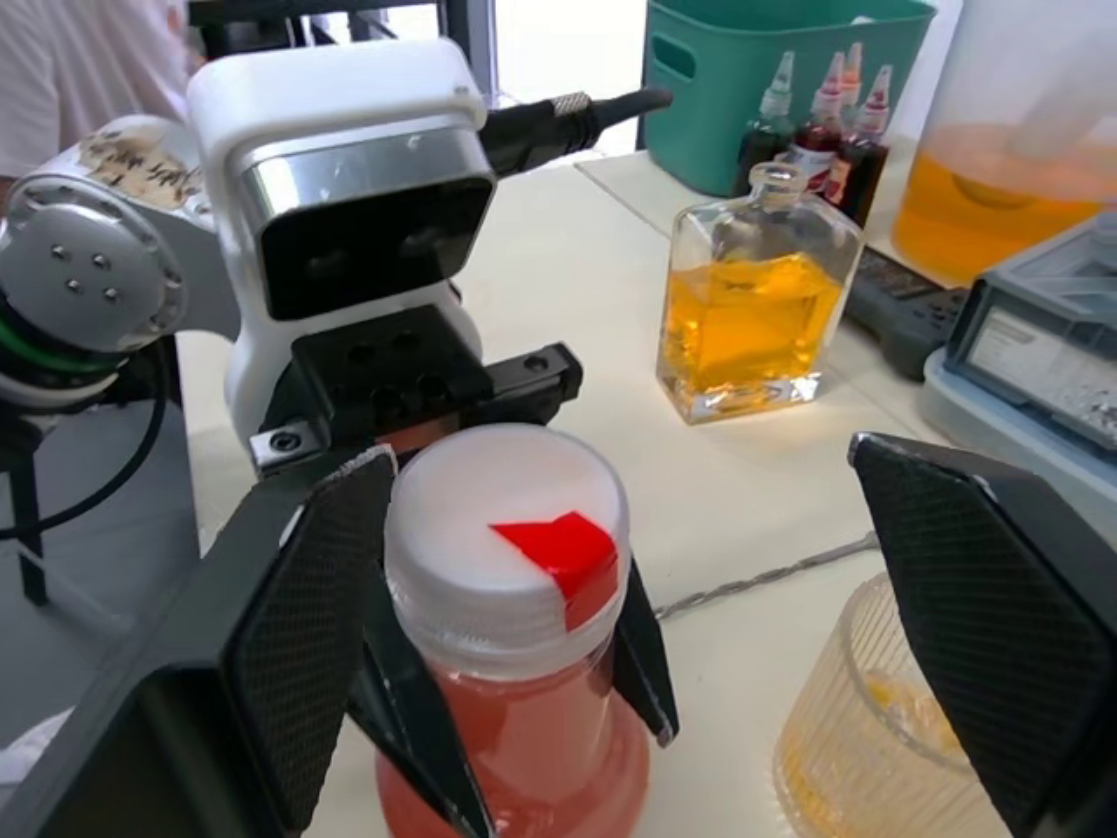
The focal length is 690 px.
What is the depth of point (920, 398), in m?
0.43
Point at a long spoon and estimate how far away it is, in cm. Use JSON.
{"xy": [760, 580], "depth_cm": 32.7}
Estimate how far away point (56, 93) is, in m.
0.84
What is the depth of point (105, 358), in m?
0.23
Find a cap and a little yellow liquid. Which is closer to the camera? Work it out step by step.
Cap: pixel (508, 529), depth ≈ 10.9 cm
Little yellow liquid: pixel (873, 735), depth ≈ 18.8 cm
Depths: 10.9 < 18.8
Answer: cap
